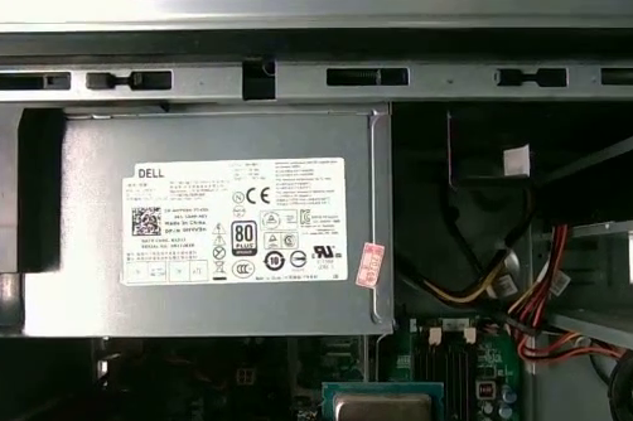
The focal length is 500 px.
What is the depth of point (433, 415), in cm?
15.3
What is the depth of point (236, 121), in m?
0.173
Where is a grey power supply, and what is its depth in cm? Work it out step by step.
Pixel: (212, 221)
Edges: (61, 221), (391, 221)
Size in the image = 391 - 61 = 330 px
Actual size ~ 11.4 cm
Distance = focal length * actual size / size in the image = 500 * 11.4 / 330 = 17.3 cm
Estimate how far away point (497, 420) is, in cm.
30.7
